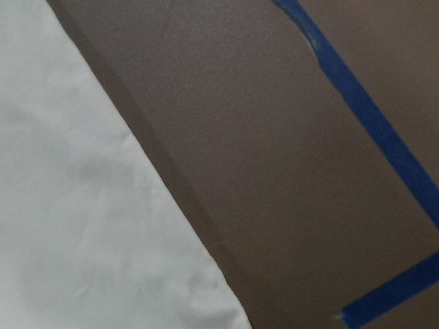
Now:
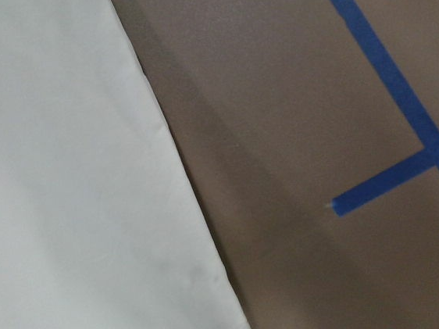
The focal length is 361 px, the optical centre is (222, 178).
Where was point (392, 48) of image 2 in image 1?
[400, 125]
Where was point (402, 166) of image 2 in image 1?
[424, 267]
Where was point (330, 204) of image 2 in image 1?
[340, 315]
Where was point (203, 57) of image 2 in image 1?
[179, 137]
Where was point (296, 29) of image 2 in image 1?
[286, 104]
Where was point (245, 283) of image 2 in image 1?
out of view
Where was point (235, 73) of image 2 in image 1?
[217, 155]
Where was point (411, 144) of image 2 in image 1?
[432, 240]
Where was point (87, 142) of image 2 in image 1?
[42, 241]
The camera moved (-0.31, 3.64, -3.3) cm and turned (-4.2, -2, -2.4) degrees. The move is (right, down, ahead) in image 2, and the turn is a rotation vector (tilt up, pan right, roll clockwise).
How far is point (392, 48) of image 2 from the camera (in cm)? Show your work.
Same point in image 1: (400, 125)
Lens distortion: small
Corrected for the turn = (400, 125) rotated by (4.2, 2, 2.4) degrees = (421, 104)
Shift in y = 104 - 48 = 56 px
Pixels from centre = 104 - 178 = -74 px
Depth = (focal length · move down - pixels from centre · move ahead) / shift = (361 · 3.64 - (-74) · (-3.3)) / 56 = (1314.04 - 244.2) / 56 = 1069.84 / 56 = 19.1 cm
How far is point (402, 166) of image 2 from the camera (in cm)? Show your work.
Same point in image 1: (424, 267)
Lens distortion: small
Corrected for the turn = (424, 267) rotated by (4.2, 2, 2.4) degrees = (434, 249)
Shift in y = 249 - 166 = 83 px
Pixels from centre = 249 - 178 = 71 px
Depth = (focal length · move down - pixels from centre · move ahead) / shift = (361 · 3.64 - 71 · (-3.3)) / 83 = (1314.04 - (-234.3)) / 83 = 1548.34 / 83 = 18.7 cm
